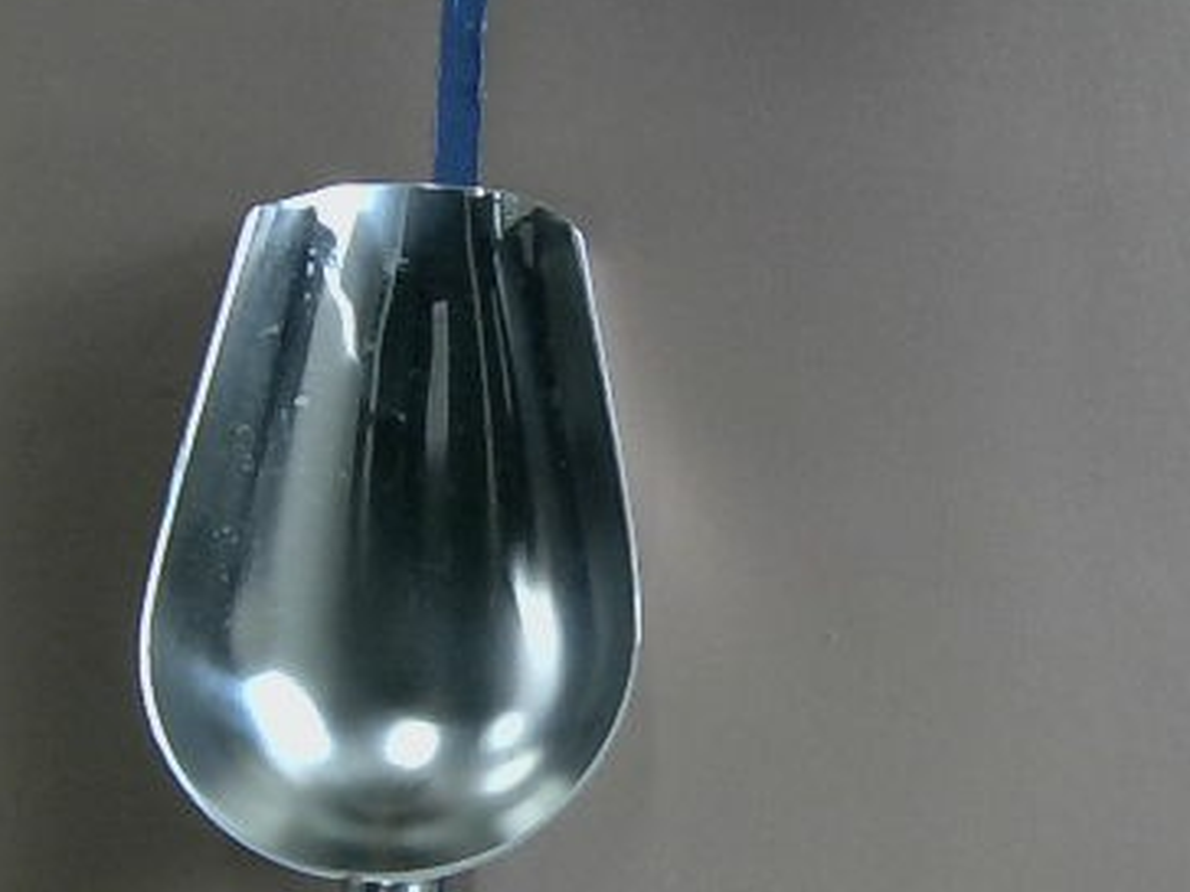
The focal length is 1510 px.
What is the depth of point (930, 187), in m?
0.34
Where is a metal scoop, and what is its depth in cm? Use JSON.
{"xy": [390, 642], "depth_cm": 31.5}
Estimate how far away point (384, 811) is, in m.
0.31
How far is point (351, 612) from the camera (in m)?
0.31
